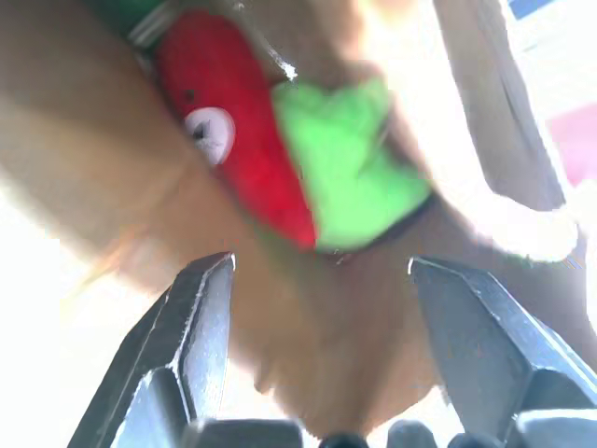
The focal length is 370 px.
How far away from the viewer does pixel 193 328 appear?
0.067 m

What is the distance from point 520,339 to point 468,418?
0.075 feet

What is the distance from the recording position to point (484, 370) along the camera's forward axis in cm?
7.0

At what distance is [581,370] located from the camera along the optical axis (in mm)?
62

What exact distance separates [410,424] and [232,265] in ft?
0.216

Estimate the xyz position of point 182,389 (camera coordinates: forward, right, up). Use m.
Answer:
(0.062, -0.019, -0.028)

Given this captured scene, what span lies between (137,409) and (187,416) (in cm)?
1.2

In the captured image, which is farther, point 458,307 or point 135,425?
point 458,307

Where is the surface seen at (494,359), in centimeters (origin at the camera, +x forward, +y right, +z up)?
(6.7, 3.7, -2.5)

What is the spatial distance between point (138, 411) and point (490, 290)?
0.069 m

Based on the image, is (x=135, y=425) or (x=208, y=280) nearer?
(x=135, y=425)

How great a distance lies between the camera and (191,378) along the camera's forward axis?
0.066m

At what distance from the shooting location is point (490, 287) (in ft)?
0.254

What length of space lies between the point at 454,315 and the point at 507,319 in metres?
0.015

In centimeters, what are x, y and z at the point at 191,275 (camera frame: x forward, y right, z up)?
(8.2, -2.3, -1.1)

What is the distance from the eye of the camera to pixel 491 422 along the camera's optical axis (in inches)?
2.69

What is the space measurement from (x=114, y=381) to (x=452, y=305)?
0.231 feet

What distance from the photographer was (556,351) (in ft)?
0.210

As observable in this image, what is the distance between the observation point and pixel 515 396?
0.206 ft

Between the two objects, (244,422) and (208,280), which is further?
(208,280)

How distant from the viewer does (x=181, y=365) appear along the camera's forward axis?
0.202ft
